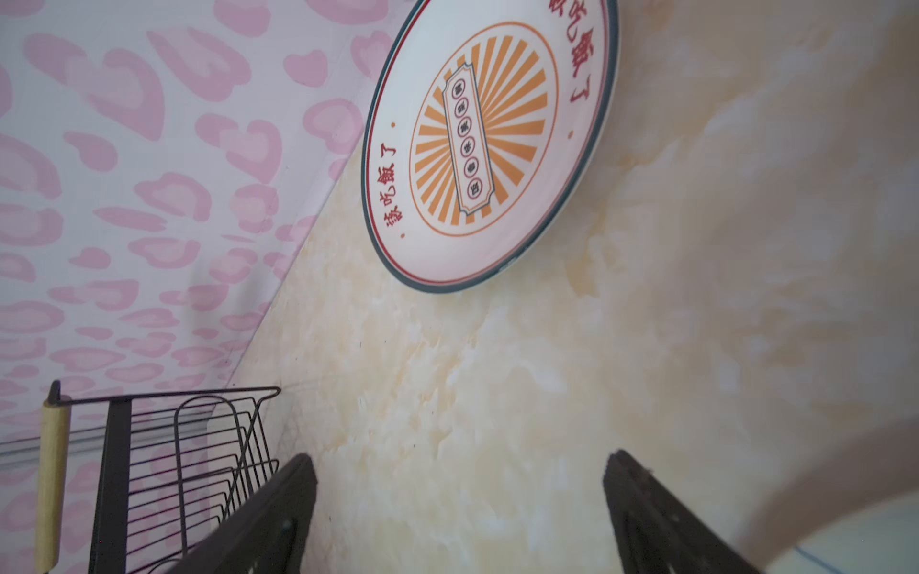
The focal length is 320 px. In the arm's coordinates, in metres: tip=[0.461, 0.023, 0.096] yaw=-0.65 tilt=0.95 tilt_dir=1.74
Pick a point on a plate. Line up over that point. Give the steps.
Plate: pixel (489, 106)
Where the gripper would land: (581, 417)
Error right in the image ≈ -0.045 m
Error up in the image ≈ 0.169 m
Image right, in the arm's axes = (cos(yaw), sin(yaw)) = (cos(-0.65), sin(-0.65)) = (0.796, -0.605)
Image up, in the arm's axes = (-sin(yaw), cos(yaw)) = (0.605, 0.796)
Move = error right · image right + error up · image up = -0.045 · (0.796, -0.605) + 0.169 · (0.605, 0.796) = (0.066, 0.162) m
Target = tip + move = (0.461, 0.023) + (0.066, 0.162) = (0.527, 0.185) m
Distance to move = √(0.066² + 0.162²) = 0.175 m
Lined up before the move (within 0.02 m)? 0.175 ≥ 0.02, so no
